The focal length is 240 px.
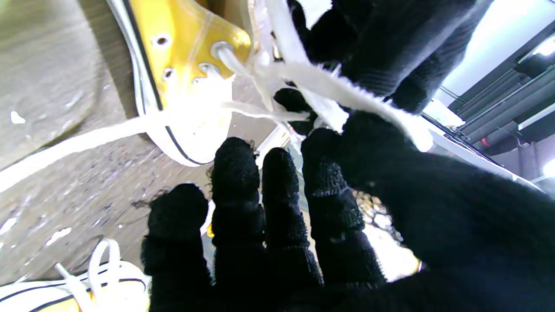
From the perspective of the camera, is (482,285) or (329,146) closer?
(482,285)

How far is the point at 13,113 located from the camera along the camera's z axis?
0.11m

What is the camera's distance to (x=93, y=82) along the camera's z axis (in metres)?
0.14

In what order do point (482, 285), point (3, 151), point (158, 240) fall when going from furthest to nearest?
1. point (3, 151)
2. point (158, 240)
3. point (482, 285)

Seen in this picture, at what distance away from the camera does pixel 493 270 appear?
41mm

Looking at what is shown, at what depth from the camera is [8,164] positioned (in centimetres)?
12.3

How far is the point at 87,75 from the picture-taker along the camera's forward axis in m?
0.13

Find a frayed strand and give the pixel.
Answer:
[347, 92]

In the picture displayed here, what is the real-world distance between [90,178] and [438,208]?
223mm

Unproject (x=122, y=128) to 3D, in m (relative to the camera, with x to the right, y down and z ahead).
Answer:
(-0.116, -0.024, 0.179)

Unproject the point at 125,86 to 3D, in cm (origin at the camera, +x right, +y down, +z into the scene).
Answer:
(-10.2, -5.0, 16.0)

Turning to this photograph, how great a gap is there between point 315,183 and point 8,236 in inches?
7.78

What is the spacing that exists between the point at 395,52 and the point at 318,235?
0.08m

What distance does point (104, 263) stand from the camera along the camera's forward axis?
25.8 centimetres

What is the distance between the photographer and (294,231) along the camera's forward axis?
11.3cm

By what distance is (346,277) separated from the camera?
0.10 metres

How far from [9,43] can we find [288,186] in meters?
0.14

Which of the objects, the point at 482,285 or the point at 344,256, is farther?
the point at 344,256
